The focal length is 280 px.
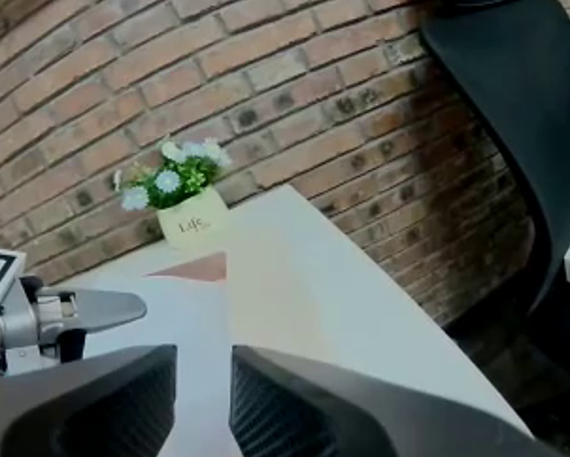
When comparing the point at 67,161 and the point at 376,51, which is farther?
the point at 376,51

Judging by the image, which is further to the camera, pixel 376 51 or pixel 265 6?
pixel 376 51

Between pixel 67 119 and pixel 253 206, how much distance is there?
397mm

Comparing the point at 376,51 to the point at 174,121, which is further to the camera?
the point at 376,51

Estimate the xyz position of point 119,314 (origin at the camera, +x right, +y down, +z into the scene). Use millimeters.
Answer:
(-149, 84, 231)

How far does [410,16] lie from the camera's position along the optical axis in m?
0.516

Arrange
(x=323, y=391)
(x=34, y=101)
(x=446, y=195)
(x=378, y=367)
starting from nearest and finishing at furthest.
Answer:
1. (x=323, y=391)
2. (x=378, y=367)
3. (x=34, y=101)
4. (x=446, y=195)

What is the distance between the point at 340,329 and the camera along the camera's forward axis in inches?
9.08

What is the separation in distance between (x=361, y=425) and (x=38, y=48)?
66.1cm

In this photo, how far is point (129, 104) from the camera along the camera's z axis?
435 millimetres

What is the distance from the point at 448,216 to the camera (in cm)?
72.5

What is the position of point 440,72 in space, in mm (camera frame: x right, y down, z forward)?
(362, -331, 579)

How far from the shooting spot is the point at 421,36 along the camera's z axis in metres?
0.409

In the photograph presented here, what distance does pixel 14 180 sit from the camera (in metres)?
0.409

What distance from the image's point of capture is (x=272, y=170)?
0.558m

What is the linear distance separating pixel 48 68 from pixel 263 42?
41.4 centimetres

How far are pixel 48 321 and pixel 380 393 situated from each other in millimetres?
247

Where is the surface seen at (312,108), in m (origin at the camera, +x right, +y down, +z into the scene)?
(0.059, -0.228, 0.533)

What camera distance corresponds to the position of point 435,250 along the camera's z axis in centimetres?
75.6

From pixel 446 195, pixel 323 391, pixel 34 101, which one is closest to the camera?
pixel 323 391

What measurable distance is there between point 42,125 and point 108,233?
261mm

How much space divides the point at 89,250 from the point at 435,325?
604mm

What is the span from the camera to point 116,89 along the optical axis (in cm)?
41.7
